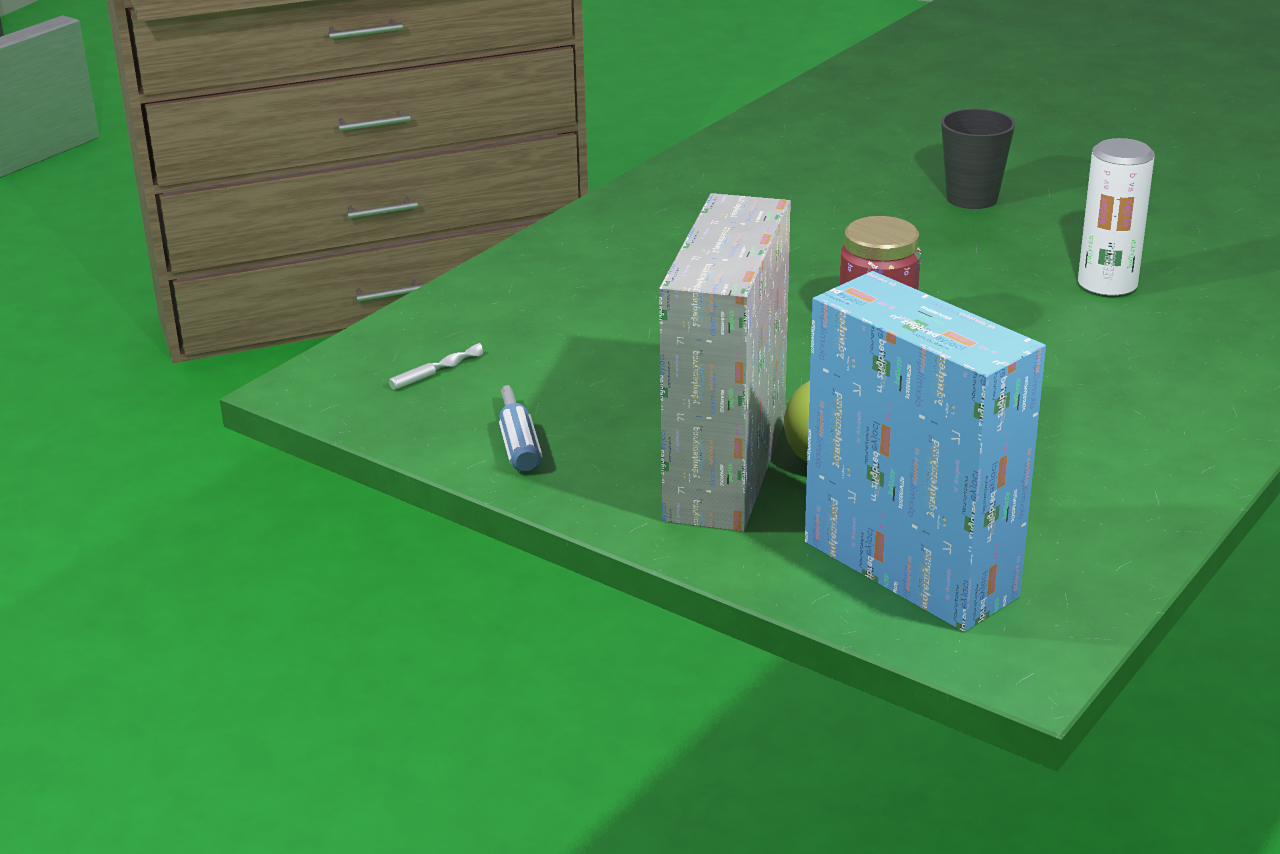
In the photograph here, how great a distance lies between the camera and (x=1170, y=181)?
193.2 cm

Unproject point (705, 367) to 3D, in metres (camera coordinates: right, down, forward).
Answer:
(0.046, -0.042, 1.339)

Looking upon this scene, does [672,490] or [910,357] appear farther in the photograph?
[672,490]

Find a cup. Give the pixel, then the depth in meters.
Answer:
(975, 155), 1.845 meters

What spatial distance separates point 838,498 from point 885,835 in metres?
0.93

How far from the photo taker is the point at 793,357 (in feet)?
5.34

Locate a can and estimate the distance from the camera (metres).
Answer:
[1115,217], 1.671 metres

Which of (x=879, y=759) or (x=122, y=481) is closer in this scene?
(x=879, y=759)

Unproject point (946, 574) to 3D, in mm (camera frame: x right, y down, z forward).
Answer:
(206, 99, 1285)

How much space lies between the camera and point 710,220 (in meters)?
1.41

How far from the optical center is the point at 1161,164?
1969mm

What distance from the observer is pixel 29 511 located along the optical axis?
276.6cm

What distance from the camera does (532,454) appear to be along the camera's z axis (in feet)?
4.81

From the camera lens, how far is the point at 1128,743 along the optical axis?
228.7 centimetres

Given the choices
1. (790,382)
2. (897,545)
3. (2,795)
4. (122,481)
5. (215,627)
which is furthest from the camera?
(122,481)

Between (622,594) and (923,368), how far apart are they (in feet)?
4.51

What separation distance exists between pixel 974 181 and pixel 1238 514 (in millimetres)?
557

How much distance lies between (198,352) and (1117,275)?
6.032 ft

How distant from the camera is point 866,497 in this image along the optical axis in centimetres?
131.9
